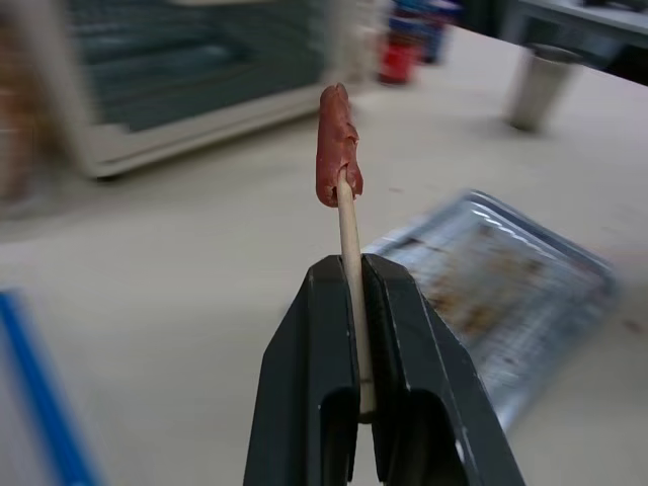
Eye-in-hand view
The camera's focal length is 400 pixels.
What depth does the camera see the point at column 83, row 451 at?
18.3 cm
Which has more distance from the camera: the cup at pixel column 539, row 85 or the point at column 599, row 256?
the cup at pixel column 539, row 85
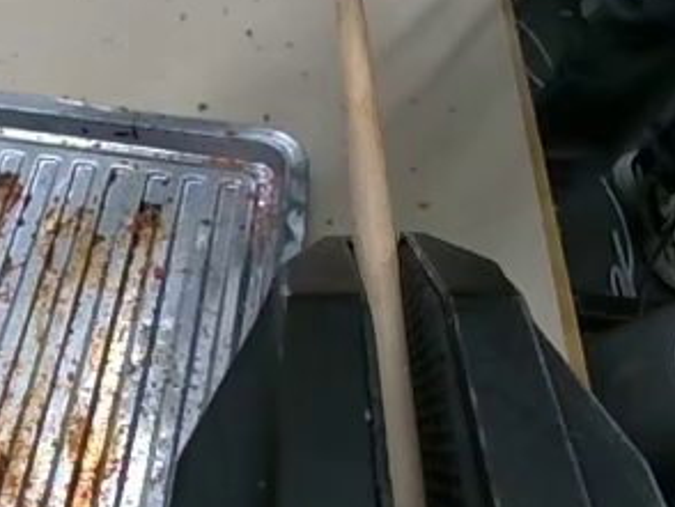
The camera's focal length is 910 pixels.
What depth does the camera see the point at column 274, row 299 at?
8.0 cm
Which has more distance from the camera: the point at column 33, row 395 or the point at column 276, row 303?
the point at column 33, row 395
